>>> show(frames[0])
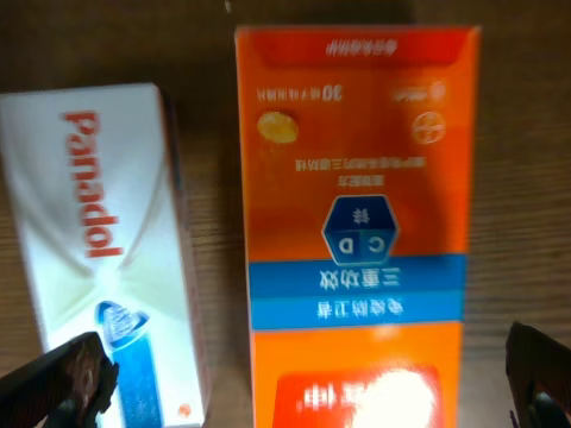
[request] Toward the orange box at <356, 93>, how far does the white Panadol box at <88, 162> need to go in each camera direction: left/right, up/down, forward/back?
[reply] 8 cm right / 2 cm up / 1 cm back
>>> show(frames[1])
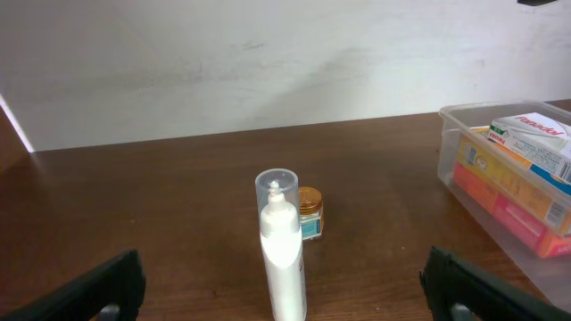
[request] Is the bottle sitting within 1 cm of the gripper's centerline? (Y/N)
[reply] N
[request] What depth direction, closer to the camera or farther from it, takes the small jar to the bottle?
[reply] closer
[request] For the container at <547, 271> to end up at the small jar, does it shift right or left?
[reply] left
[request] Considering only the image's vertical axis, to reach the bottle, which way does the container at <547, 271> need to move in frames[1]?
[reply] up
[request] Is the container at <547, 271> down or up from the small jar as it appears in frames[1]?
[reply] down
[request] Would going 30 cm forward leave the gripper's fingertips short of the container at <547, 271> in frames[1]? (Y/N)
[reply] N
